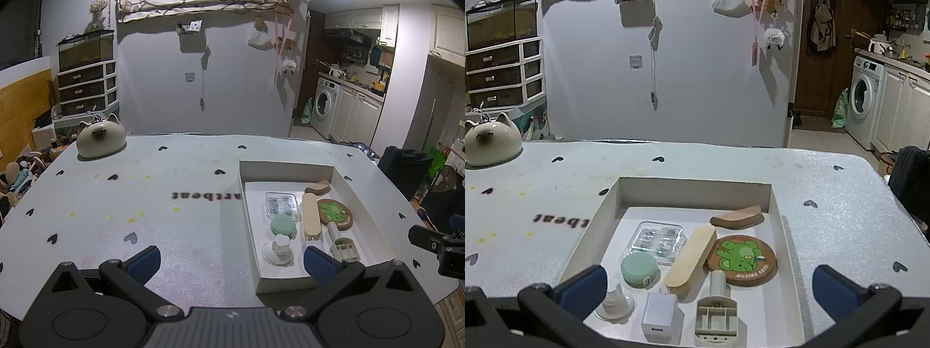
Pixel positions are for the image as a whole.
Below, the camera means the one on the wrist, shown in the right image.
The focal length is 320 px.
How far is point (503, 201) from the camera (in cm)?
54.4
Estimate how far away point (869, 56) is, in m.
2.538
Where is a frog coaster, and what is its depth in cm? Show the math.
Position in the image: (743, 260)
Endpoints: (713, 246), (774, 275)
Apparent span = sqrt((774 - 713)^2 + (275 - 246)^2) = 68 px
True span: about 9.5 cm
Distance = focal length * true span / apparent span = 320 * 9.5 / 68 = 44.7 cm
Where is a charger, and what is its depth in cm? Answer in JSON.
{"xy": [659, 316], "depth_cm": 32.3}
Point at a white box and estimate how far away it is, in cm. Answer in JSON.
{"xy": [776, 218], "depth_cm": 47.9}
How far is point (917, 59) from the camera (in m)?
2.316
